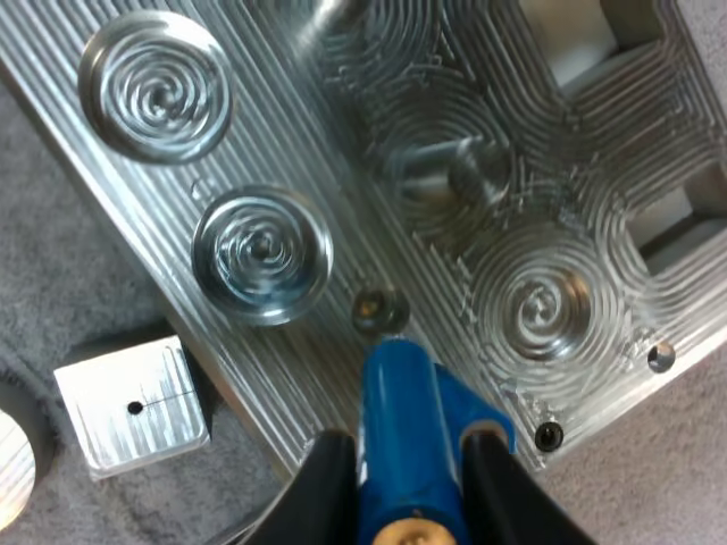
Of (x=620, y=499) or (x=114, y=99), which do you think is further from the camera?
(x=620, y=499)

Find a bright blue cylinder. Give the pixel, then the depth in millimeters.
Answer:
(399, 427), 107 millimeters

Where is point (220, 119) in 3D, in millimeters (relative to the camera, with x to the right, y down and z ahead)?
(-42, -46, 193)

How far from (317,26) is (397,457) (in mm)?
137

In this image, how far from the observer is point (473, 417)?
168 mm

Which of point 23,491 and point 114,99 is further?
point 23,491

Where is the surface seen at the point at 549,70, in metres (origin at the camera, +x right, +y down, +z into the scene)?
(0.054, -0.065, 0.212)

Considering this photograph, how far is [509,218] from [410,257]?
1.33 inches

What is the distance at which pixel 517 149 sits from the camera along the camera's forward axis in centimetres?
21.3

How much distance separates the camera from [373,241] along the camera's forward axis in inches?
8.15

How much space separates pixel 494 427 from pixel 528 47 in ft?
0.377

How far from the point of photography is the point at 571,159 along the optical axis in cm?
21.8

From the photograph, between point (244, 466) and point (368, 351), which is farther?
point (244, 466)

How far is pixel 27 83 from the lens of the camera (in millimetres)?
182

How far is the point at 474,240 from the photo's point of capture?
0.214 meters

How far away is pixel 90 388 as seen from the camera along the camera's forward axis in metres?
0.222

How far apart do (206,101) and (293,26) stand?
0.032m

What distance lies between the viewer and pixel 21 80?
0.182 m
